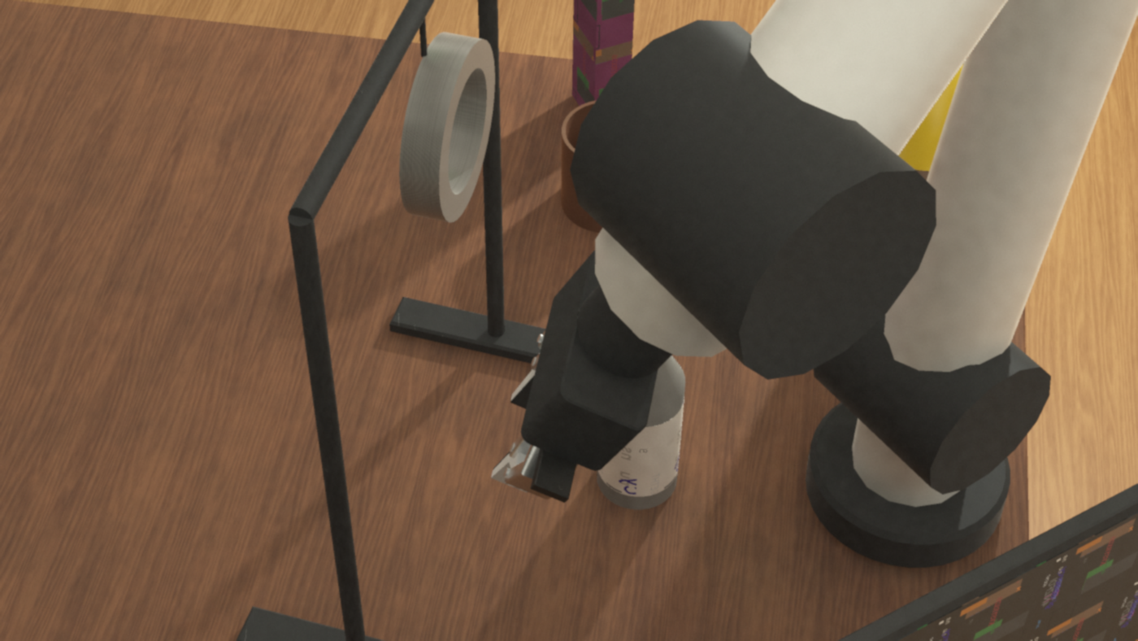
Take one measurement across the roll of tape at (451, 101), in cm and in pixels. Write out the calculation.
Real span ≈ 10.7 cm
Edge pixels: (430, 218), (463, 36)
Span in the image = sqrt((463 - 430)^2 + (218 - 36)^2) = 185 px
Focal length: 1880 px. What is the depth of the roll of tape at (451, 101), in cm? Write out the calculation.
Depth = focal length * real span / span in the image = 1880 * 10.7 / 185 = 108.7 cm
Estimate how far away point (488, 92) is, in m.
1.15
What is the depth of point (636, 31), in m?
2.64
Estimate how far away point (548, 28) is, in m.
2.65
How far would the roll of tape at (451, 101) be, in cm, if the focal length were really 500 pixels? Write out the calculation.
Depth = focal length * real span / span in the image = 500 * 10.7 / 185 = 28.9 cm
